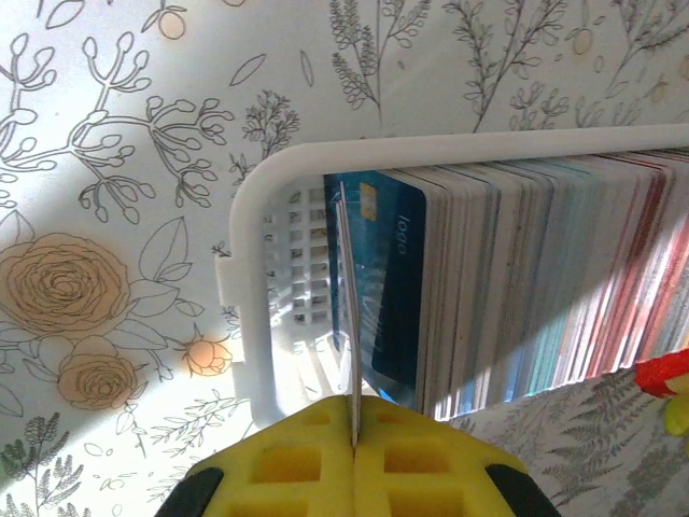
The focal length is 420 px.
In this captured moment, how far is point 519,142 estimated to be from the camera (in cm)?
12.5

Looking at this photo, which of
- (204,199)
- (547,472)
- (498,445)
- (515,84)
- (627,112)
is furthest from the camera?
(547,472)

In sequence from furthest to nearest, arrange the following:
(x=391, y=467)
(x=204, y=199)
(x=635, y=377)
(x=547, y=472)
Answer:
(x=547, y=472) > (x=635, y=377) > (x=204, y=199) > (x=391, y=467)

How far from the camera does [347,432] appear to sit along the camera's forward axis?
73 millimetres

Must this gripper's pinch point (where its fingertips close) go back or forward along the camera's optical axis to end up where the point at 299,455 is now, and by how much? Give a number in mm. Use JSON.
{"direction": "back", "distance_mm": 22}

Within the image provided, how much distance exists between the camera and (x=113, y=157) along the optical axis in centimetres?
12.5

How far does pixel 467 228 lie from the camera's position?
0.111 meters

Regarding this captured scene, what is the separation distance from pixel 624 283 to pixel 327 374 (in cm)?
12.2

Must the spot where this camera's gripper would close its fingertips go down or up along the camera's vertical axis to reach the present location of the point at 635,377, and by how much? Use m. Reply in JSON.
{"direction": "down", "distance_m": 0.034}

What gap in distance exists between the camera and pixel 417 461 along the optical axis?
7.3cm

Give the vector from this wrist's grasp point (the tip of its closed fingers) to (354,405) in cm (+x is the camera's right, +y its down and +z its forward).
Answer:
(0.0, -0.9, -1.7)

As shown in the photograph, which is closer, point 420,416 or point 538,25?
point 420,416

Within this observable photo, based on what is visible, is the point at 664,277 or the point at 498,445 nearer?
the point at 664,277

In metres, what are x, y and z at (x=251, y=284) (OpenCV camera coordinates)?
(-0.026, 0.007, 0.113)

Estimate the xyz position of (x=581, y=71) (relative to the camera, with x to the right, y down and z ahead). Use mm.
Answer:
(95, -75, 168)

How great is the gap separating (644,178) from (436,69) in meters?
0.075

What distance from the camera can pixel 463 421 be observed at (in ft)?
0.808

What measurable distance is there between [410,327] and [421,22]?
0.100m

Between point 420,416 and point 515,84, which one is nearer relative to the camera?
point 420,416

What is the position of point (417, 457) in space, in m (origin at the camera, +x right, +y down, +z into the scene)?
(0.012, 0.034, 0.072)

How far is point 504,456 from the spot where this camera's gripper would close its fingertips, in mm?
37

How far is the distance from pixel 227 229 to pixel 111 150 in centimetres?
4.3

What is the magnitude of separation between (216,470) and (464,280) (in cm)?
8.0

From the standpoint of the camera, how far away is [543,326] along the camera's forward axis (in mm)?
139

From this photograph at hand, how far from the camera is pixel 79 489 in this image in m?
0.174

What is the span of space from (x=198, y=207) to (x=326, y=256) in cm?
5.0

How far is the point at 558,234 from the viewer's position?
0.123 m
